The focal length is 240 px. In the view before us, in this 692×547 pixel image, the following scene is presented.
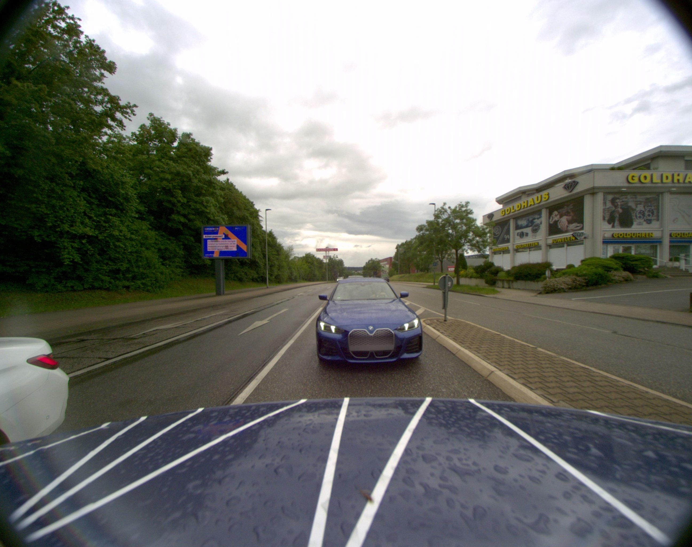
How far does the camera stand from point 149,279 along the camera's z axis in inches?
713

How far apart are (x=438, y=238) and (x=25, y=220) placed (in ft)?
88.0

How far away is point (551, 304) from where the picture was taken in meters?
12.8

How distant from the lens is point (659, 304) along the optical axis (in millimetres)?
10791

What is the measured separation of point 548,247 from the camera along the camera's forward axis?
27.7 meters

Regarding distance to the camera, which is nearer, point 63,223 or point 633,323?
point 633,323

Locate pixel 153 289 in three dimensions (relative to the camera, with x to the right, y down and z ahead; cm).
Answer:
(-1500, 100, 1875)

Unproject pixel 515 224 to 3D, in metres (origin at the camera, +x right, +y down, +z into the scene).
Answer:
(22.80, -7.02, 32.86)

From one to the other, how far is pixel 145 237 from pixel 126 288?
12.6 ft

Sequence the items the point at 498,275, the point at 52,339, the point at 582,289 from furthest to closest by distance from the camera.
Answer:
the point at 498,275 > the point at 582,289 > the point at 52,339

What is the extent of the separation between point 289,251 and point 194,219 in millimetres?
33011

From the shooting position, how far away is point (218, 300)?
17.0 meters

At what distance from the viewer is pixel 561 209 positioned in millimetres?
26186

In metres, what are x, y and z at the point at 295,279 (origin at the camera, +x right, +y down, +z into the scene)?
(-12.91, 0.85, 60.22)

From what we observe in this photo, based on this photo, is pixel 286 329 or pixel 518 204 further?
pixel 518 204

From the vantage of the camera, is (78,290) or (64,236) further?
(78,290)

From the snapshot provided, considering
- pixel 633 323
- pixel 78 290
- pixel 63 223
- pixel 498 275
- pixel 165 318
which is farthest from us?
pixel 498 275

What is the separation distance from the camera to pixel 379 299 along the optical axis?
20.1 feet

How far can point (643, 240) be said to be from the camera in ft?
74.2

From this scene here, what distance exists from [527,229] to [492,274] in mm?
7720

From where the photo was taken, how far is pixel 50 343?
21.4 feet

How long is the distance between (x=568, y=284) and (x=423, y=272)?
50751 millimetres

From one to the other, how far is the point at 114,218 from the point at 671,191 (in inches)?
1746
